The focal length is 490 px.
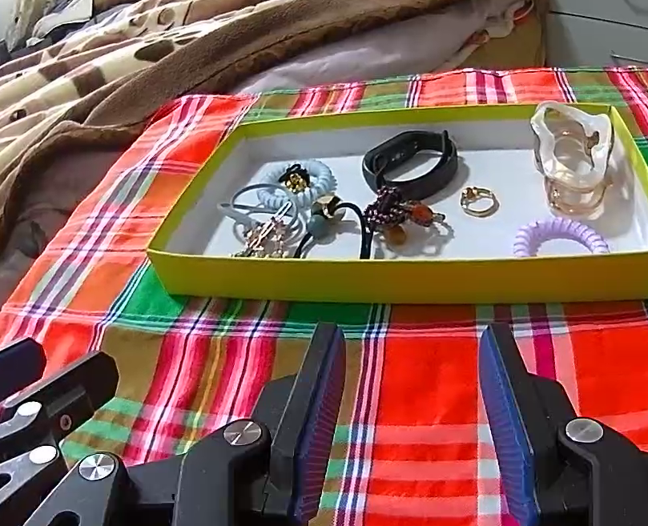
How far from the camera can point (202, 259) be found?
0.255 meters

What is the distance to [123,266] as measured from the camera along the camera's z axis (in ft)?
1.045

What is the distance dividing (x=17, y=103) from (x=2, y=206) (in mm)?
580

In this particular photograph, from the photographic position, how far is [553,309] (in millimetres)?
217

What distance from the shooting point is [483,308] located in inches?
9.00

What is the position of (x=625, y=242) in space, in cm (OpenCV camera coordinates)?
(16.2, -0.9, 23.2)

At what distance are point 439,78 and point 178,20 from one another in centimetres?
84.4

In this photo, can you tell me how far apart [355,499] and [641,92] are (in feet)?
1.266

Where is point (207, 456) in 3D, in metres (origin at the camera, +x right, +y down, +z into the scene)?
(-0.021, 0.033, 0.078)

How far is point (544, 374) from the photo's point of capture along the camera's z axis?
19.4 centimetres

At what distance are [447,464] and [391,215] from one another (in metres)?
0.134

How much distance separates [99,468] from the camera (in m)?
0.075

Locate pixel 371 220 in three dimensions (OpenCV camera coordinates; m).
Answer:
(0.025, -0.023, 0.265)

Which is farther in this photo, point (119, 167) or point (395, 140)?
point (119, 167)

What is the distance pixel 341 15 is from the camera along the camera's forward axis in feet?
2.146

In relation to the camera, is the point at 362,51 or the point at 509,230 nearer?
the point at 509,230

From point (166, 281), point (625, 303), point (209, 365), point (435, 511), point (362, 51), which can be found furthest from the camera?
point (362, 51)

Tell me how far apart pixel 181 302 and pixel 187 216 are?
0.060 metres

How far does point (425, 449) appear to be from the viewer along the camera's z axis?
184mm

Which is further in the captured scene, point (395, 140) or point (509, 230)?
point (395, 140)

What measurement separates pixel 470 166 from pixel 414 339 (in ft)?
0.478

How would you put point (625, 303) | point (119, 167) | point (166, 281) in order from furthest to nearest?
point (119, 167) > point (166, 281) > point (625, 303)

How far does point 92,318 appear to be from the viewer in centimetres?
28.2
